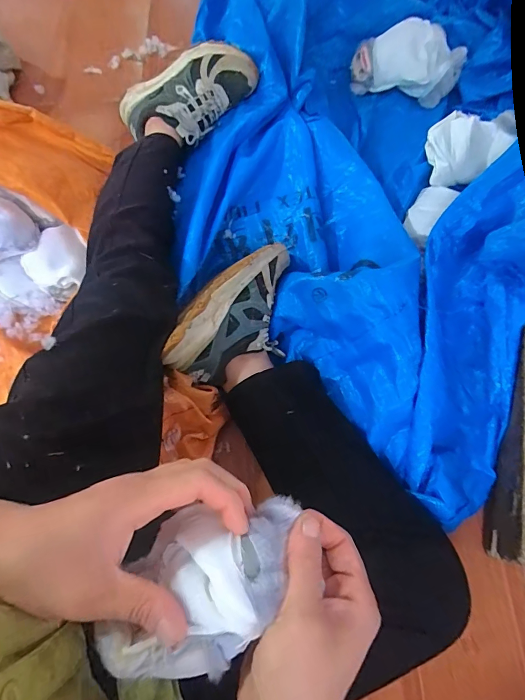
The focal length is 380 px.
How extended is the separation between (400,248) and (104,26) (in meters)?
1.019

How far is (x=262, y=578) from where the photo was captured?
0.728 ft

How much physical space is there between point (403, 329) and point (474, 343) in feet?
0.523

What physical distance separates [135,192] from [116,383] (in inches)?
13.64

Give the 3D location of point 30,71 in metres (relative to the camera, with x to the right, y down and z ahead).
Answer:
(-0.564, -0.675, 0.924)

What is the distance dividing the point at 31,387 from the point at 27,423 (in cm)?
4.6

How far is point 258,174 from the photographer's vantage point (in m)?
0.690

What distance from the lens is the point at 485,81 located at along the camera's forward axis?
757mm

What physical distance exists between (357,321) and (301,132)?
0.383 metres

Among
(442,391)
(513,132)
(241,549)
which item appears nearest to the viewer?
(241,549)

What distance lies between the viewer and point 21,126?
0.638 m

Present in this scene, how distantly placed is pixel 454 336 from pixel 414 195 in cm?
27.2

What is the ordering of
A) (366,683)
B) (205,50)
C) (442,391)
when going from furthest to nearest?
1. (205,50)
2. (442,391)
3. (366,683)

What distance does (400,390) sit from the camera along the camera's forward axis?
0.523m

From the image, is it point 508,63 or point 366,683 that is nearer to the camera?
point 366,683

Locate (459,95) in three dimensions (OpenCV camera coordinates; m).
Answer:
(0.410, -0.529, 0.792)

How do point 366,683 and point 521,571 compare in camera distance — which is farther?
point 521,571

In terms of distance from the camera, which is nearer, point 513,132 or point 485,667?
point 485,667

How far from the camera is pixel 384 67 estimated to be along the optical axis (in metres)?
0.767

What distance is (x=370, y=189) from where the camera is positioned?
25.31 inches

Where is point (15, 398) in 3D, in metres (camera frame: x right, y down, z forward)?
(-0.278, 0.054, 0.429)

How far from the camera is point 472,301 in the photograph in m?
0.599

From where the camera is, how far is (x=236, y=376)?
54.9 cm
